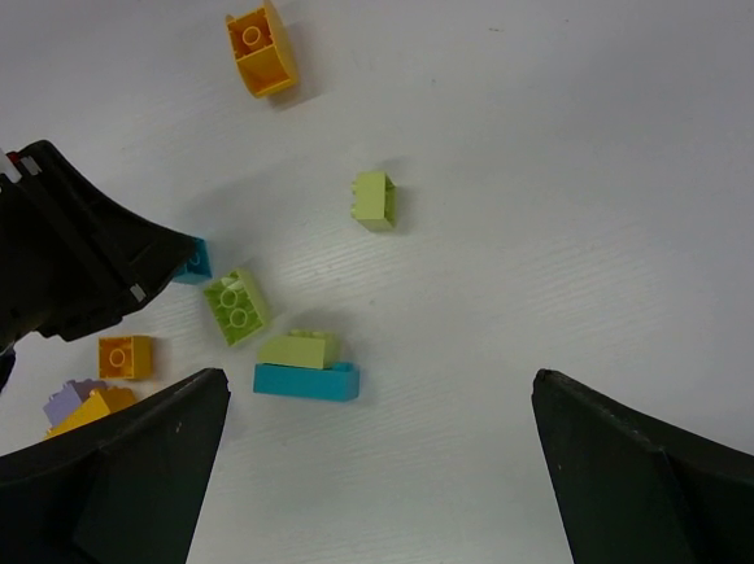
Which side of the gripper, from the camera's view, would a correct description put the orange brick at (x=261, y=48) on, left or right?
left
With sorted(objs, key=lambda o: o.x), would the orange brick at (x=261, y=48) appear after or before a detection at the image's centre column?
before
